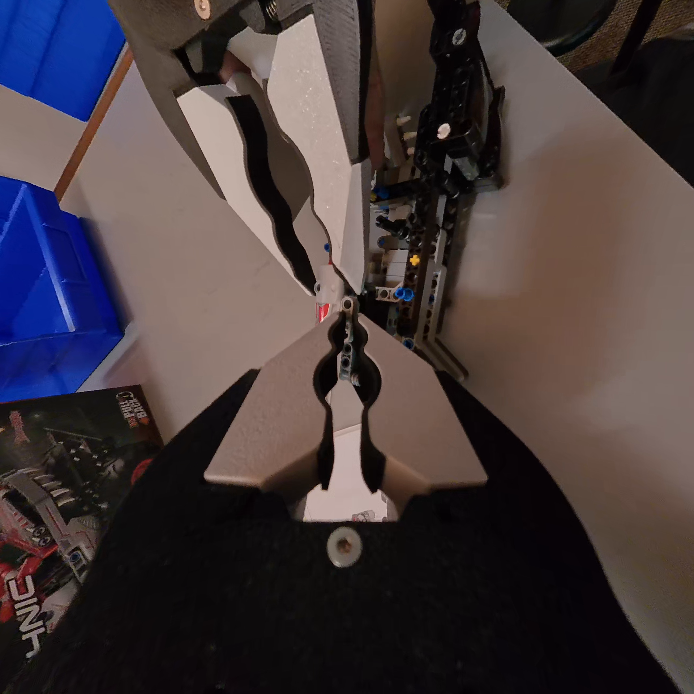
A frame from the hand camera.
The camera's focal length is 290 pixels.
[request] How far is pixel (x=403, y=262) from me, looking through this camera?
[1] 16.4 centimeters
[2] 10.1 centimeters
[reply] 1
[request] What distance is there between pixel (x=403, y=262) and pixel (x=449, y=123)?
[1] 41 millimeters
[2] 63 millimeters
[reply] 2
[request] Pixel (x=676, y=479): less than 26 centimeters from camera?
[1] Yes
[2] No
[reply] 1
